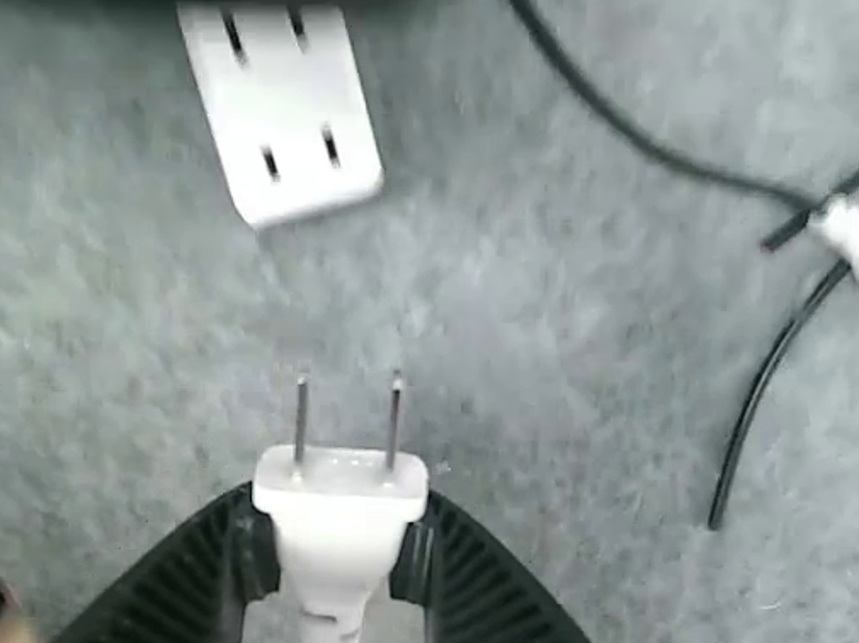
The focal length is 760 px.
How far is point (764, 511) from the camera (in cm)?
21.6
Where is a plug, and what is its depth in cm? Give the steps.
Position in the image: (341, 506)
Endpoints: (277, 542), (426, 502)
Span in the image = √((426 - 277)² + (542 - 502)²) = 154 px
True span ≈ 2.3 cm
Distance = focal length × true span / span in the image = 760 × 2.3 / 154 = 11.4 cm
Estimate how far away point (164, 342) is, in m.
0.18
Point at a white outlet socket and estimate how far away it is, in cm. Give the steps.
Position in the image: (276, 72)
Endpoints: (207, 120), (357, 80)
Span in the image = √((357 - 207)² + (120 - 80)²) = 155 px
True span ≈ 2.9 cm
Distance = focal length × true span / span in the image = 760 × 2.9 / 155 = 14.2 cm
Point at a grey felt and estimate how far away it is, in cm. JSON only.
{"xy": [65, 342], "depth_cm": 17.2}
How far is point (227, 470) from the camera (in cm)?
18.8
